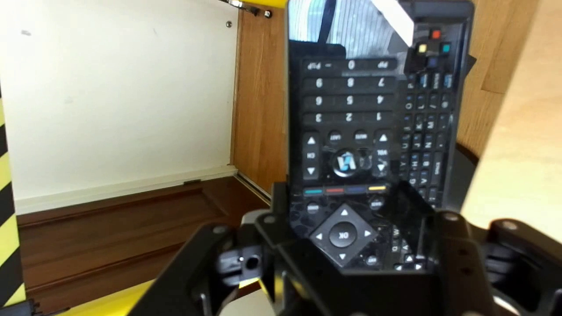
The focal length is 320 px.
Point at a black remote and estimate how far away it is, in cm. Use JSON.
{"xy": [375, 86], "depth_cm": 15.0}
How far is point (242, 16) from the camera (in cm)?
187.5
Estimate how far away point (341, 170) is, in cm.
15.7
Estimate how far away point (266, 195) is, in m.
1.88
